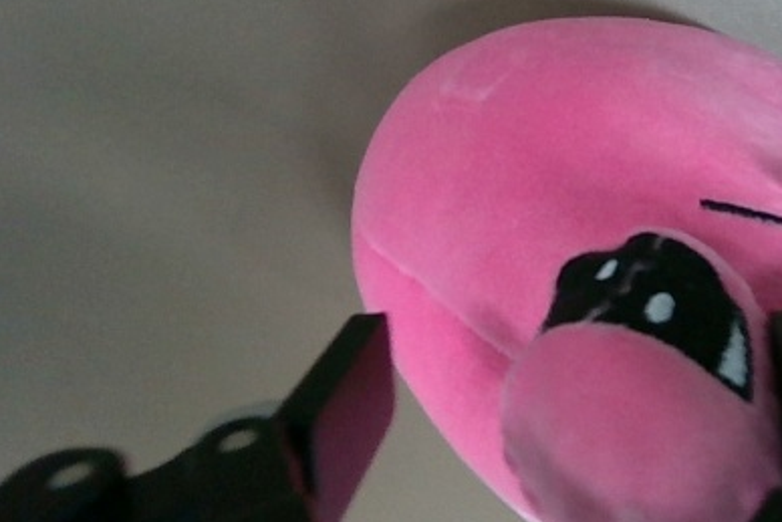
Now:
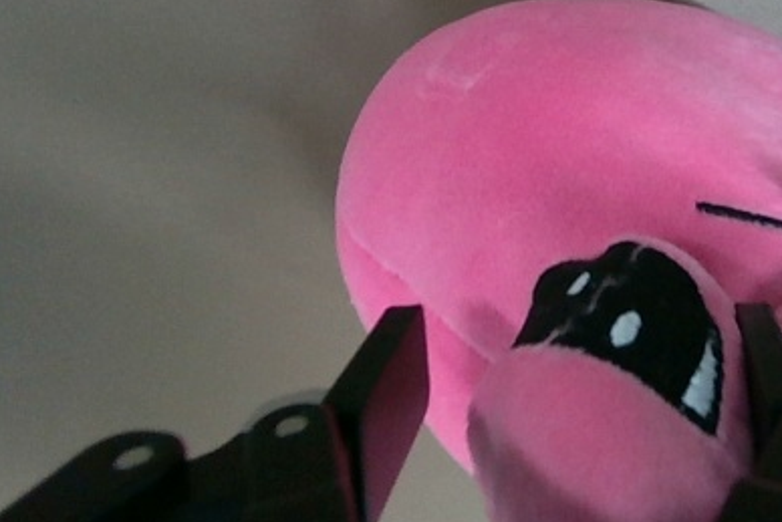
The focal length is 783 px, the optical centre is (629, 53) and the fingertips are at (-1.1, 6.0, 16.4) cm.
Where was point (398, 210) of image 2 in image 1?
[414, 216]
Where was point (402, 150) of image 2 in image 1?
[418, 159]
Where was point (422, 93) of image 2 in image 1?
[437, 106]
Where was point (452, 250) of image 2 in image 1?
[468, 251]
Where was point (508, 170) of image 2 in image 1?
[522, 172]
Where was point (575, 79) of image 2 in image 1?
[584, 88]
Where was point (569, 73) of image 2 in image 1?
[578, 83]
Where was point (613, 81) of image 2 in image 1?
[620, 90]
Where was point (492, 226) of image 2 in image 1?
[507, 226]
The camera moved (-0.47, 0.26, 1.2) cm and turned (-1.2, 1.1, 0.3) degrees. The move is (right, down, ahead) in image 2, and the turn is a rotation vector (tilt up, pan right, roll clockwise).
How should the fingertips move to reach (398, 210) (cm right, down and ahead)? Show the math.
Match in image 1: (414, 216)
Lens distortion: small
With the camera's turn undone = (414, 216) rotated by (1.2, -1.1, -0.3) degrees = (399, 201)
Parallax in y = 201 - 210 = -9 px, too small to triangulate
Estimated depth: about 21.9 cm
Right of the camera = (x - centre x) * depth / focal length = (398 - 629) * 21.9 / 783 = -6.5 cm
Down from the camera = (y - centre y) * depth / focal length = (210 - 53) * 21.9 / 783 = 4.4 cm
From the fingertips = (right, down, depth) - fingertips = (-6.5, 4.4, 21.9) - (-1.1, 6.0, 16.4) = (-5.4, -1.6, 5.5) cm
Between the fingers? no
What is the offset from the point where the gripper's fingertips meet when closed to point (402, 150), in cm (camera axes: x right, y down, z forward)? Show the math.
Match in image 1: (418, 159)
Lens distortion: small
With the camera's turn undone = (418, 159) rotated by (1.2, -1.1, -0.3) degrees = (403, 144)
Parallax in y = 144 - 150 = -6 px, too small to triangulate
Estimated depth: about 22.7 cm
Right of the camera = (x - centre x) * depth / focal length = (402 - 629) * 22.7 / 783 = -6.6 cm
Down from the camera = (y - centre y) * depth / focal length = (150 - 53) * 22.7 / 783 = 2.8 cm
From the fingertips = (right, down, depth) - fingertips = (-6.6, 2.8, 22.7) - (-1.1, 6.0, 16.4) = (-5.5, -3.2, 6.3) cm
Between the fingers? no
